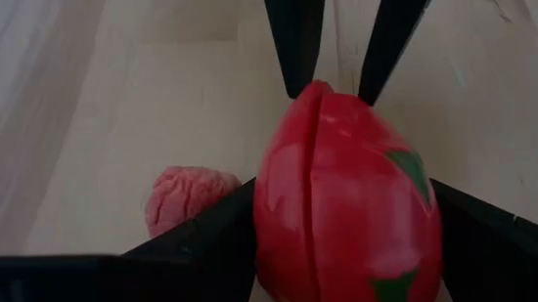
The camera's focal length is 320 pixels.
finger-to-small pink raspberry seen at (189, 198) gap (cm) = 4.9
